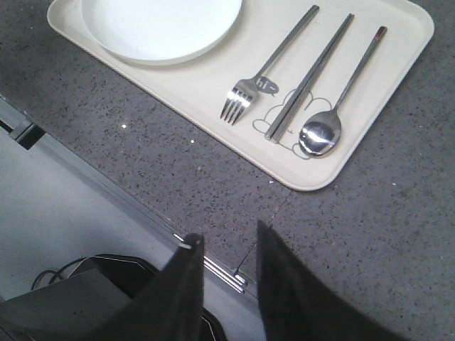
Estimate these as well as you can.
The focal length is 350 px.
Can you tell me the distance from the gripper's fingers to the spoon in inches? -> 10.0
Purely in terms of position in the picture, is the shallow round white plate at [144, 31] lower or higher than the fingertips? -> higher
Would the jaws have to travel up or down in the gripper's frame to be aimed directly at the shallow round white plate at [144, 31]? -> up
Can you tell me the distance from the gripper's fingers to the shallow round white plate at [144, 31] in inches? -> 13.9
